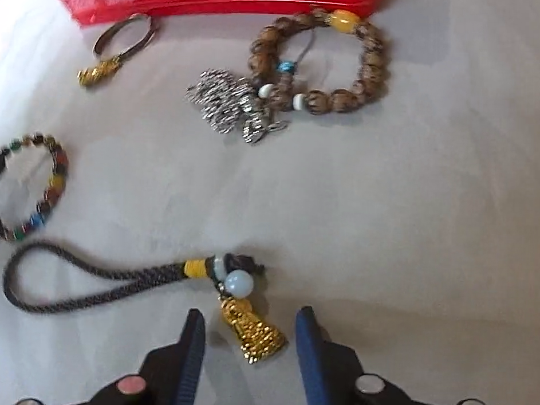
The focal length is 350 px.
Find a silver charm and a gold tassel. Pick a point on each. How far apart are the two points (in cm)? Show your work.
Silver charm: pixel (225, 98), depth ≈ 16.3 cm
Gold tassel: pixel (260, 341), depth ≈ 12.0 cm
Difference in the image plane ≈ 10.5 cm
Depth difference = 16.3 - 12.0 = 4.3 cm
Total distance = √(difference in the image plane² + depth difference²) = √(10.5² + 4.3²) = 11.3 cm
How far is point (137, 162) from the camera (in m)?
0.166
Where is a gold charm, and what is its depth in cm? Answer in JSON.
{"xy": [89, 77], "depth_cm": 19.5}
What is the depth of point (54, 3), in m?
0.282
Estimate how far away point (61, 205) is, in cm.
17.0
